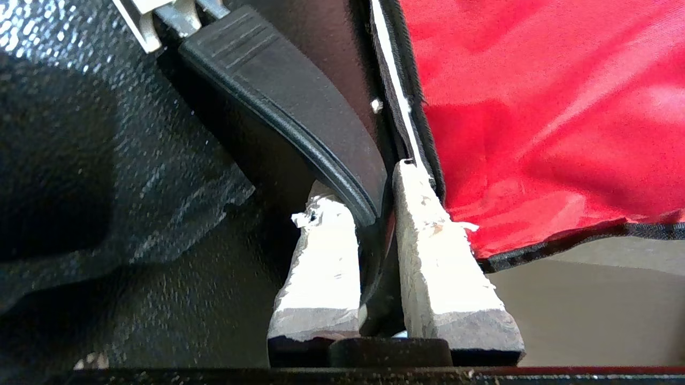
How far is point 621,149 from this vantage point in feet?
0.673
